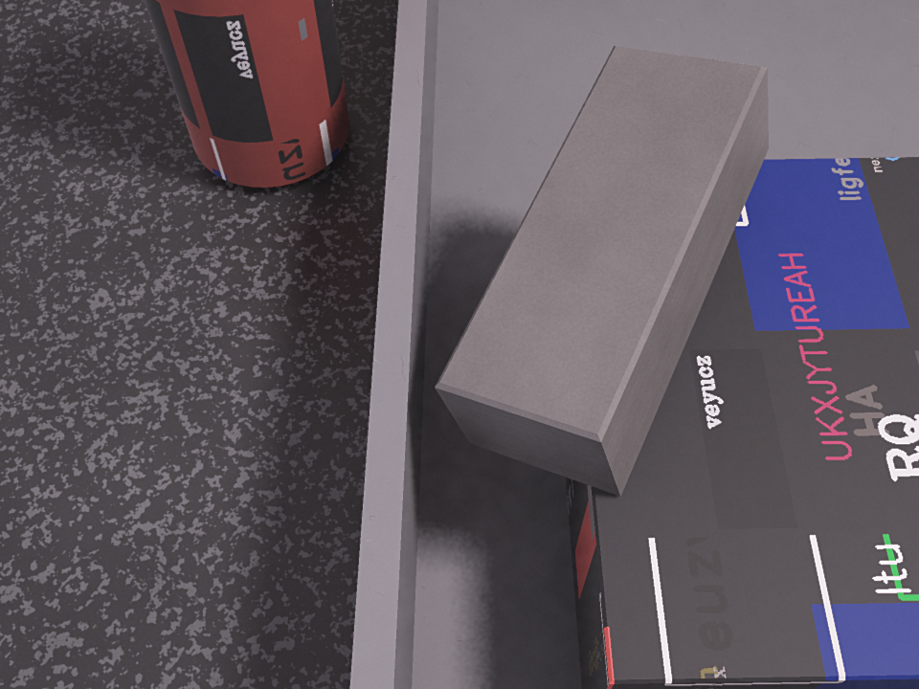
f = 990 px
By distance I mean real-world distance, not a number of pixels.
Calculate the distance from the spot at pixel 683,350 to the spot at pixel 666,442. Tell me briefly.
31 millimetres
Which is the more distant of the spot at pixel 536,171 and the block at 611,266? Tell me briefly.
That's the spot at pixel 536,171.
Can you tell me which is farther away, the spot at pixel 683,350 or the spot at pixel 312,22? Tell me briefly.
The spot at pixel 312,22 is further.
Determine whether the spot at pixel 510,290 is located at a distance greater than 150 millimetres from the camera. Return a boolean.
True
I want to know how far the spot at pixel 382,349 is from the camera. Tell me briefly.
Close to 273 millimetres.
